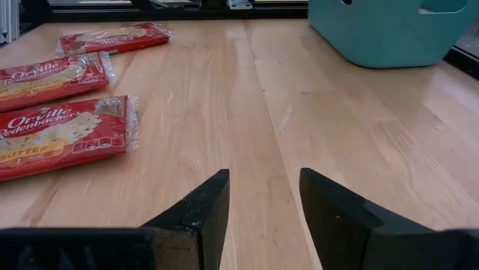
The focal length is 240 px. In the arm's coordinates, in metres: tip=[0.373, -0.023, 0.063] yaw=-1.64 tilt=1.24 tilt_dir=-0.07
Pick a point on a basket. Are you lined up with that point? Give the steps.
Basket: at (389, 30)
Going straight down, the gripper lands at: (257, 253)
Error right in the picture ~ 0.181 m
Error up in the picture ~ 0.251 m
Picture right, in the arm's axes = (cos(yaw), sin(yaw)) = (cos(-1.64), sin(-1.64)) = (-0.069, -0.998)
Picture up, in the arm's axes = (-sin(yaw), cos(yaw)) = (0.998, -0.069)
Move = error right * picture right + error up * picture up = 0.181 * (-0.069, -0.998) + 0.251 * (0.998, -0.069) = (0.238, -0.198) m
Goal = tip + move = (0.373, -0.023) + (0.238, -0.198) = (0.611, -0.221) m
Length of the move = sqrt(0.238**2 + (-0.198)**2) = 0.310 m
Lined up (within 0.02 m)? 0.310 >= 0.02, so no
